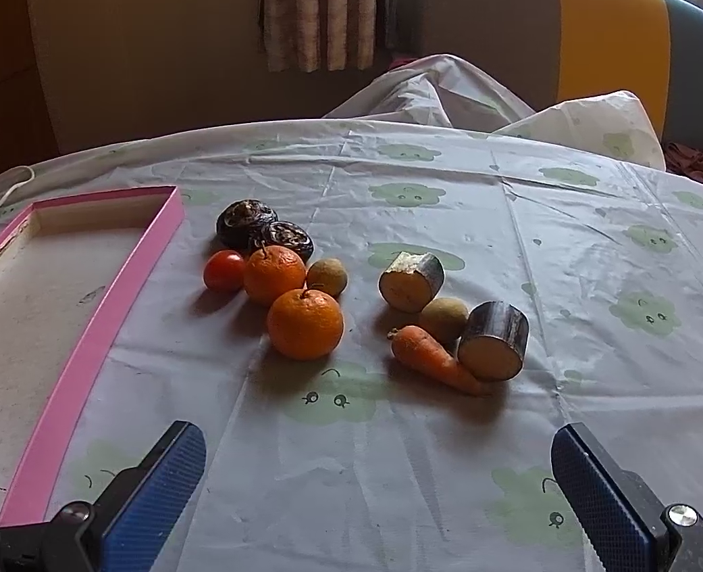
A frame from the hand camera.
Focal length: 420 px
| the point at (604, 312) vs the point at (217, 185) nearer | the point at (604, 312) |
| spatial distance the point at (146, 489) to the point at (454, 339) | 0.183 meters |
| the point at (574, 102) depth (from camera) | 0.574 meters |
